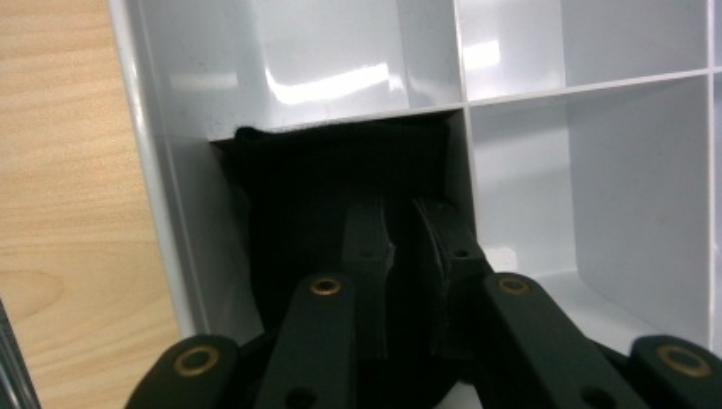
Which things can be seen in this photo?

A divided tray, a piece of black material, a dark gripper and a wooden surface are in view.

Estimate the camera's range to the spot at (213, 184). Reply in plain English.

The spot at (213, 184) has a depth from the camera of 8.4cm.

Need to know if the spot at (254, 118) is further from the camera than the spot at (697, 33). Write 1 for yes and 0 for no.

1

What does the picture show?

A dark robotic gripper reaches into a compartment of a pale divided tray, where there is a soft-looking black item.

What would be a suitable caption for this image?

A gripper reaching into a compartmented tray.

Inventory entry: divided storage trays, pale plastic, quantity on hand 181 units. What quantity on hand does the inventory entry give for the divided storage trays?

The entry gives a quantity of 181 units.

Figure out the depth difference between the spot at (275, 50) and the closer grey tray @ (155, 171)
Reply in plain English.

Measured from the camera, the spot at (275, 50) sits behind the grey tray @ (155, 171) by 7.2cm.

